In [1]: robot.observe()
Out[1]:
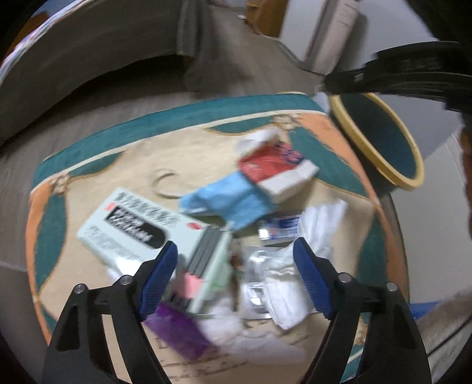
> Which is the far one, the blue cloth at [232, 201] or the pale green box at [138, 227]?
I think the blue cloth.
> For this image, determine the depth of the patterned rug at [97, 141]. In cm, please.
Approximately 18.3 cm.
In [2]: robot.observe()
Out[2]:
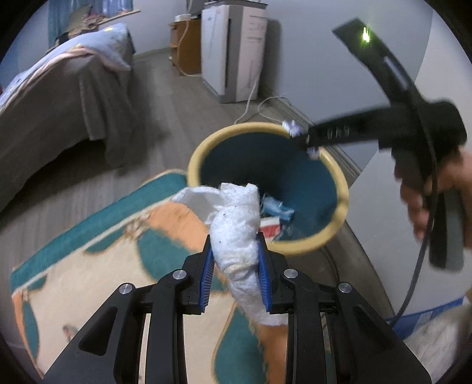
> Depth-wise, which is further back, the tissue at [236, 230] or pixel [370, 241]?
Pixel [370, 241] is the farther one.
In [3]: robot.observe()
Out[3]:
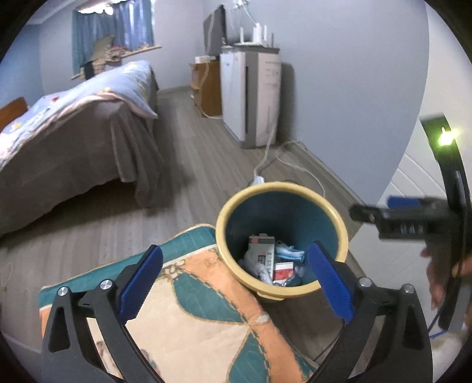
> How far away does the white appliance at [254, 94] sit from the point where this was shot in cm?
Close to 84.0 cm.
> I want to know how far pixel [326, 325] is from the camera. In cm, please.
Looks like 37.6 cm.
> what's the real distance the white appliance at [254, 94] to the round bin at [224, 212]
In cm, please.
approx 74.6 cm
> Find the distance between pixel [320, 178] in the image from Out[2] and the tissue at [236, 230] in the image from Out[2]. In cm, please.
Just about 27.7 cm.
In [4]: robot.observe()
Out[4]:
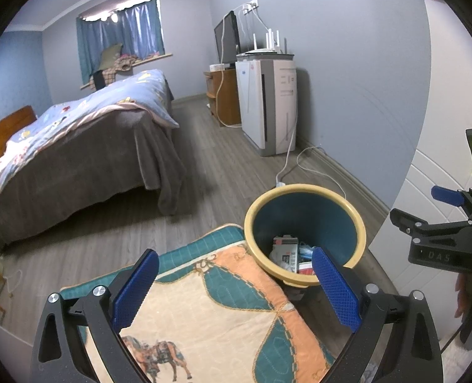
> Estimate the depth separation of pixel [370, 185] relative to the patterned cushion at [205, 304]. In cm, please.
It's 39.1 cm deeper.
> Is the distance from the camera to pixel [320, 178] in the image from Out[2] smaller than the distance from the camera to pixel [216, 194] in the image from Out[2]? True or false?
false
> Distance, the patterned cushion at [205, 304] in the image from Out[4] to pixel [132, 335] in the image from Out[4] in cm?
It comes to 15.9 cm.
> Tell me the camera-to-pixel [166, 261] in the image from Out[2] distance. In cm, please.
Approximately 20.6 cm.
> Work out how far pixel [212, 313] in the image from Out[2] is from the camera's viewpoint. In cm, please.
About 17.4 cm from the camera.
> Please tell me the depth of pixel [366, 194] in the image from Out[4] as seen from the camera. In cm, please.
It's roughly 69.5 cm from the lens.
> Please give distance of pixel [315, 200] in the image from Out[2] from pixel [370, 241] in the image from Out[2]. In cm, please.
29.9 cm
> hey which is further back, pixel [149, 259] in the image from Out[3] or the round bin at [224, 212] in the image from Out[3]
My answer is the round bin at [224, 212] in the image from Out[3].
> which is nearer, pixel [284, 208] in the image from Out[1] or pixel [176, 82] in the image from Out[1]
Pixel [284, 208] in the image from Out[1] is closer to the camera.
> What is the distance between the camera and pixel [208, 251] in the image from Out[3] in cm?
Roughly 32.2 cm from the viewpoint.
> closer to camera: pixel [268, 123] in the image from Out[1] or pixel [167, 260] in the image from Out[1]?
That's pixel [167, 260] in the image from Out[1].
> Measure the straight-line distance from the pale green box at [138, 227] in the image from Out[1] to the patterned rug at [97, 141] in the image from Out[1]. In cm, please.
It's about 15.4 cm.
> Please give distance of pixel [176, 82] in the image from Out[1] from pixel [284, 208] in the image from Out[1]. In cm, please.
About 70.6 cm.
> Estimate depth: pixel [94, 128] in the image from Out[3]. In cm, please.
Around 48.7 cm.
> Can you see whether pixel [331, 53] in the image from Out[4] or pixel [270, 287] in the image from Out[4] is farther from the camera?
Pixel [331, 53] in the image from Out[4], it's more distant.
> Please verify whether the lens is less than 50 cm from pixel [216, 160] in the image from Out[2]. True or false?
true
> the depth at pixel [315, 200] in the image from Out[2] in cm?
That's 34.5 cm.
